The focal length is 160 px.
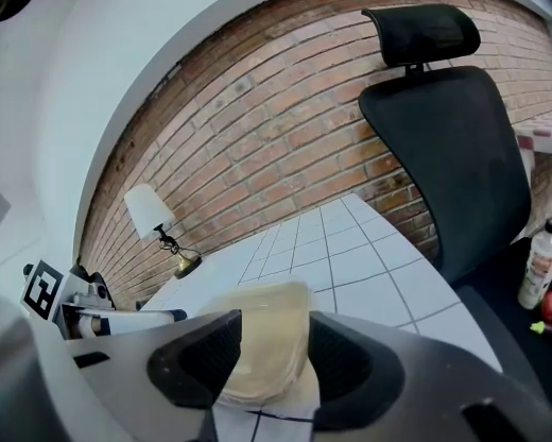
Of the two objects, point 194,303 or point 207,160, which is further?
point 207,160

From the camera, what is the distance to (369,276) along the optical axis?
0.555 feet

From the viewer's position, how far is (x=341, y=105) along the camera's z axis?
0.402 m

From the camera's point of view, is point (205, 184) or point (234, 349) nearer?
point (234, 349)

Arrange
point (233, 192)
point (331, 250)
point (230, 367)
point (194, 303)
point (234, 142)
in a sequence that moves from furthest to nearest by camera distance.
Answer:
point (233, 192) → point (234, 142) → point (194, 303) → point (331, 250) → point (230, 367)

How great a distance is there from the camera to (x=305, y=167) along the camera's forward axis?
1.597 ft

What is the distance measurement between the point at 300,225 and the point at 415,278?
310 millimetres

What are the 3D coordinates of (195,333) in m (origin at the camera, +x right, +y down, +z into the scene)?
(-0.041, 0.056, 0.065)

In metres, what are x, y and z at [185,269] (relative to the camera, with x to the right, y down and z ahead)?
(-0.354, 0.184, 0.555)

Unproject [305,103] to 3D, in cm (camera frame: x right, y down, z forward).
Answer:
(8.6, -34.5, 41.9)

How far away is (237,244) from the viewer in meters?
0.574

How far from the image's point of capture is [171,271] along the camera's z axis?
80.4 centimetres

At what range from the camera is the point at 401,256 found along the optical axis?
16.6 cm

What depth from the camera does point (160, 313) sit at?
11.5 centimetres

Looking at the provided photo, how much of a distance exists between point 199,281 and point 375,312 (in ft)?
1.515

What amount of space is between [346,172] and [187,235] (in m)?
0.687

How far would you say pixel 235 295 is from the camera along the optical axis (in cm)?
26.3

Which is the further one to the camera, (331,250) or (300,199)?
(300,199)

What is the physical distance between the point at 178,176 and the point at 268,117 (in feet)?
1.331

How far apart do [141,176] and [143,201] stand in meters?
0.242

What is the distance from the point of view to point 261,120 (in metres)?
0.459

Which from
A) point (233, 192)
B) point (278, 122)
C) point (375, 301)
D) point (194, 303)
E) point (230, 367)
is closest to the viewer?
point (230, 367)

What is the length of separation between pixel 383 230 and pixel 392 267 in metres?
0.087
